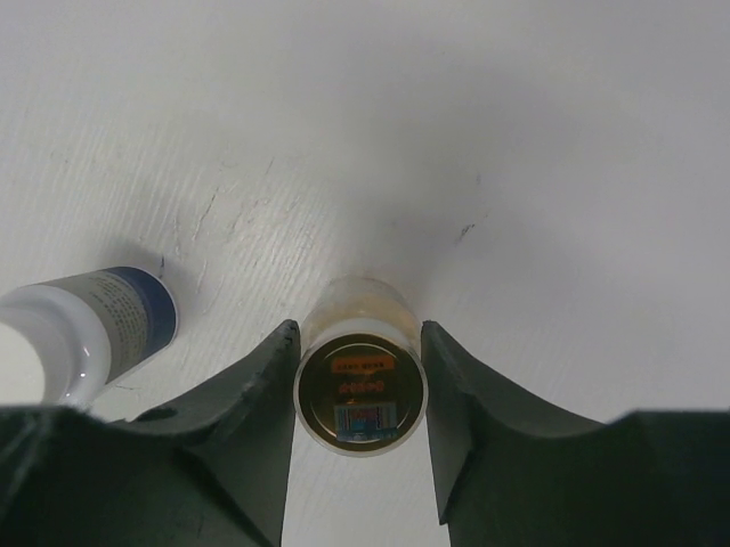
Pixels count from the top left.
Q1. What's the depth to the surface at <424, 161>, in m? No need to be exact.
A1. It's roughly 0.21m from the lens.

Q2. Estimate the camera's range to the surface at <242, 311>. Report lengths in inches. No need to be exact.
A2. Approximately 9in.

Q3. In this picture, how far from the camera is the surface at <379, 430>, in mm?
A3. Close to 129mm.

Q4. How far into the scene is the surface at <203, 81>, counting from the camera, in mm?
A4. About 209mm.

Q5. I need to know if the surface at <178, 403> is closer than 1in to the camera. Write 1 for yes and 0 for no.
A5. 0

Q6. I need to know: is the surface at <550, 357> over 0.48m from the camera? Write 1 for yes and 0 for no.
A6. 0

